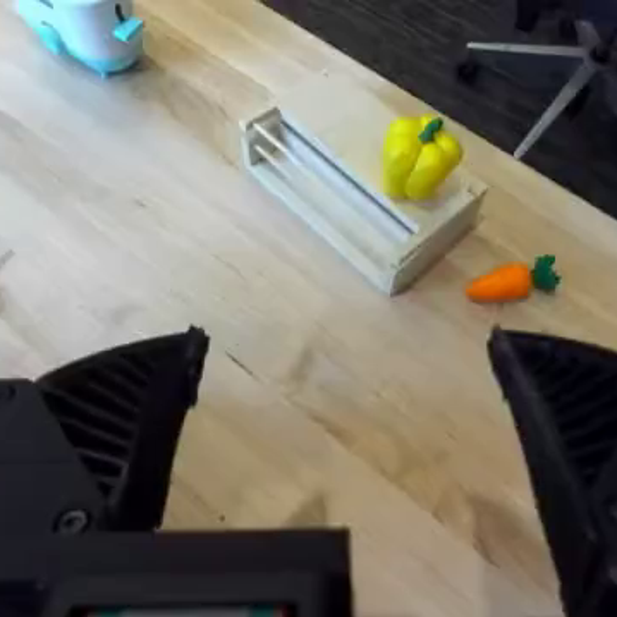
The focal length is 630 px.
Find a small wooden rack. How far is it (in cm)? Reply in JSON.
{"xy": [368, 217], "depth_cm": 52.3}
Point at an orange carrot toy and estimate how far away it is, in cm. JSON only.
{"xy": [507, 281], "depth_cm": 51.4}
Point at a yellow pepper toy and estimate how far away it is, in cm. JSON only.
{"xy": [418, 155], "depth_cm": 46.0}
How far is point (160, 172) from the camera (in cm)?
57.5
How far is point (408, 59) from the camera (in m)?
1.849
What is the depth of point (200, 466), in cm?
46.0
